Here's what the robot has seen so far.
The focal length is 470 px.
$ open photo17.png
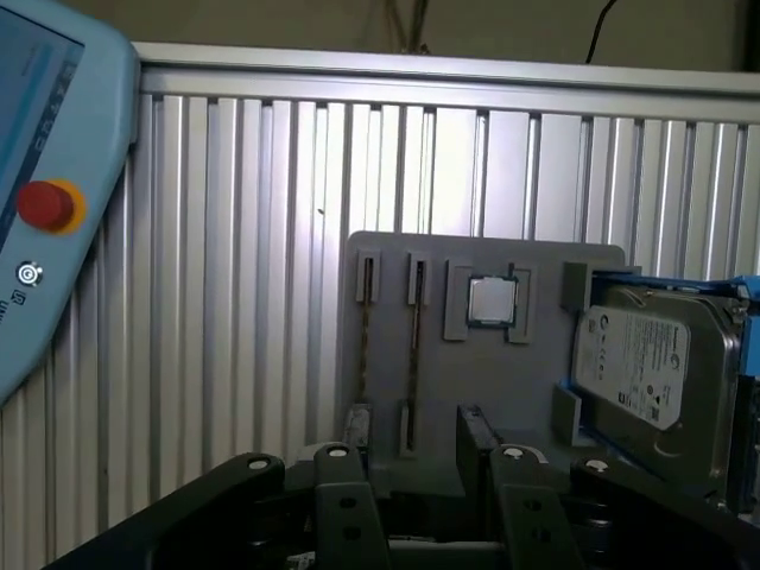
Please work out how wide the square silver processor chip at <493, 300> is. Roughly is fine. 3 cm
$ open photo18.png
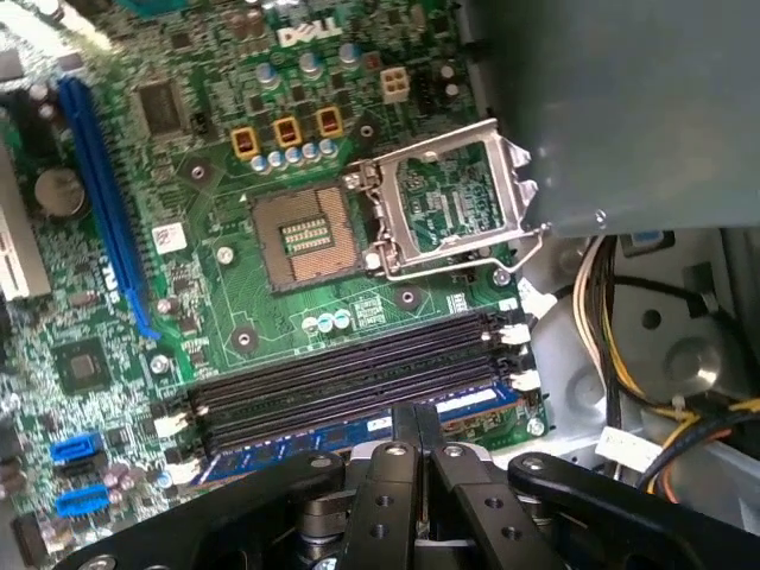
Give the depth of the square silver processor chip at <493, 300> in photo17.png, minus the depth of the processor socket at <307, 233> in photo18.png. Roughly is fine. 13 cm
